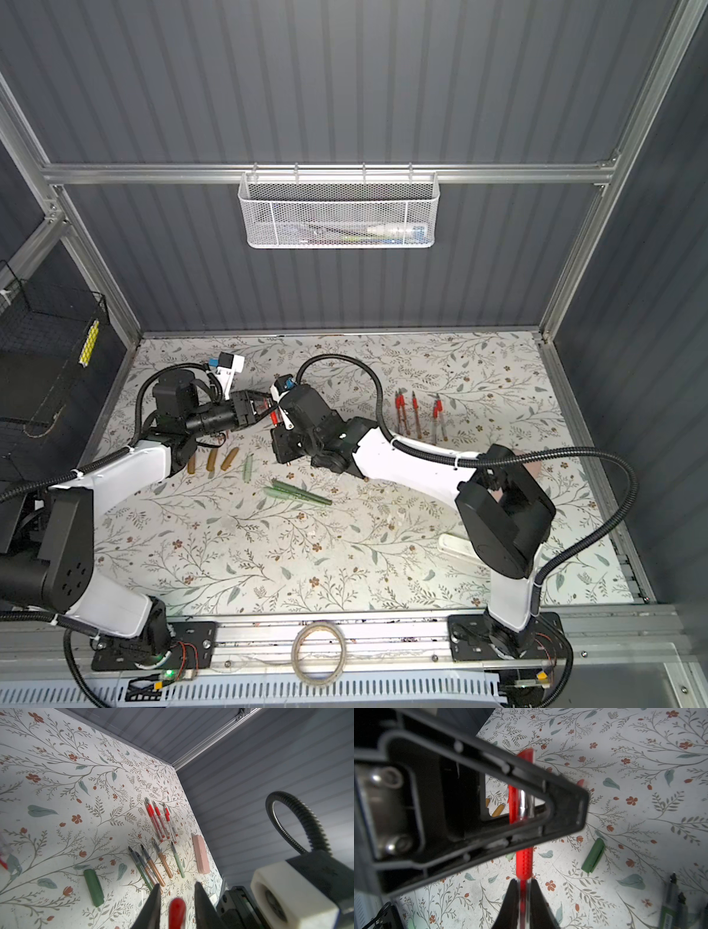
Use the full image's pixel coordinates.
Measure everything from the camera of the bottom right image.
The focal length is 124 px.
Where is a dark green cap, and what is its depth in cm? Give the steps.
Position in the image: (592, 855)
Edges: (585, 872), (603, 840)
Size in pixels = sqrt((603 - 585)^2 + (872 - 840)^2) = 37 px
Actual size ≈ 5.7 cm
Distance from the camera = focal length * actual size / size in pixels = 124 * 5.7 / 37 = 19.1 cm
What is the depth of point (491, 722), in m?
0.446
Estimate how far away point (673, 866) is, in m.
0.176
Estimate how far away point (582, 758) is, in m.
0.279
